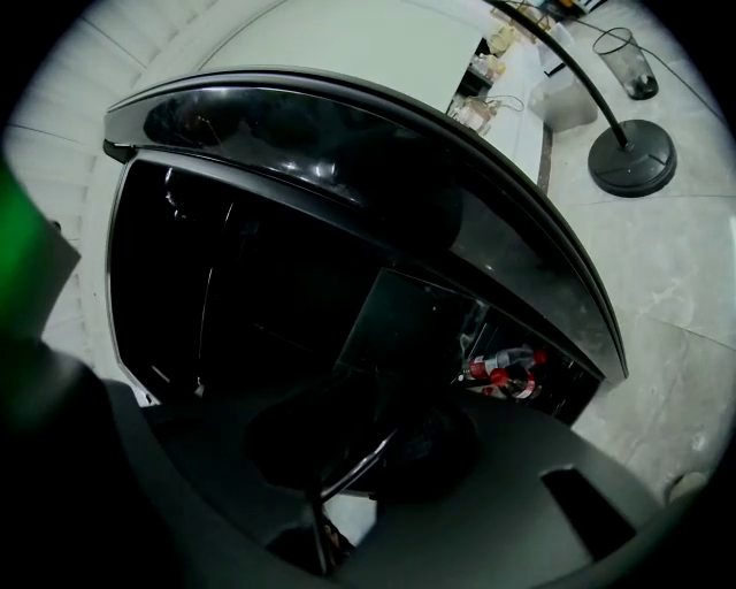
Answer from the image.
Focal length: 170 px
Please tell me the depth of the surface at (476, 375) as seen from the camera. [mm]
That's 389 millimetres.

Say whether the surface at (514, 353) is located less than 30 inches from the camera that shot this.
yes

